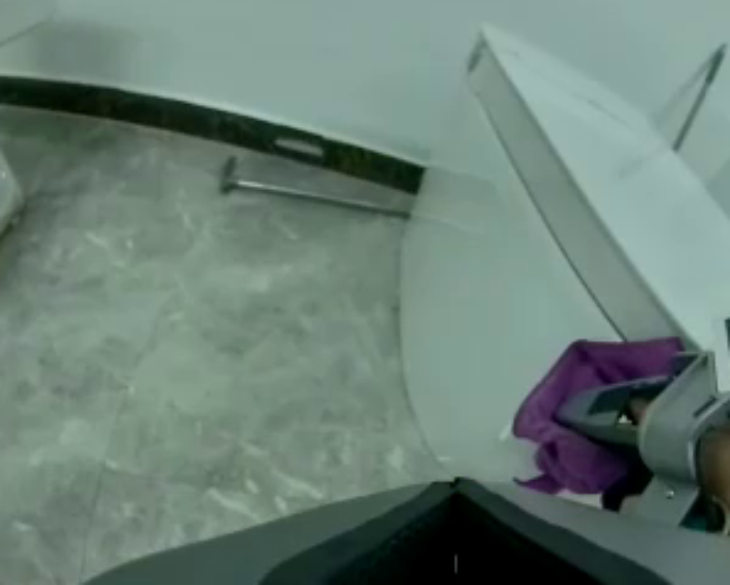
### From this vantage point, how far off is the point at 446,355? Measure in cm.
53.6 cm

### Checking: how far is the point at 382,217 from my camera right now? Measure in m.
0.966 m

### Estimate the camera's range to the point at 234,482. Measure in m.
0.505 m

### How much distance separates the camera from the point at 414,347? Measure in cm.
65.4 cm

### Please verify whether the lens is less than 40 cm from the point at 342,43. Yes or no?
no

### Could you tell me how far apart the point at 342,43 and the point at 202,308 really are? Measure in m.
0.653 m

